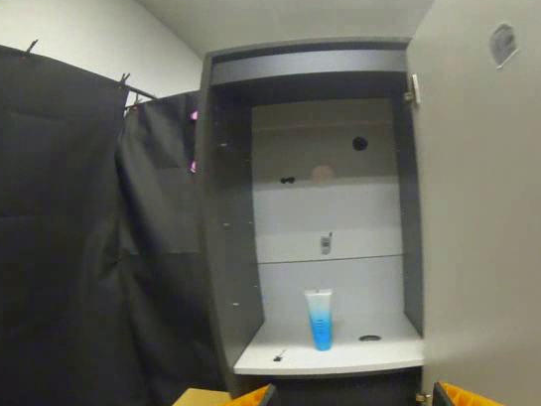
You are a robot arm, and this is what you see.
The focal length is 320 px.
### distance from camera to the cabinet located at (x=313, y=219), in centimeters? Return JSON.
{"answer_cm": 73.8}

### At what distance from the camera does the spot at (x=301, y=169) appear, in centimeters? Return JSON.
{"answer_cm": 76.3}

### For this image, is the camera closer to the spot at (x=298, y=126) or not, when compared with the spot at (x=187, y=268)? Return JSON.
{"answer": true}

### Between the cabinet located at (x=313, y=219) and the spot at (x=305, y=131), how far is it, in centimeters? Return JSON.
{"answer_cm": 24.9}

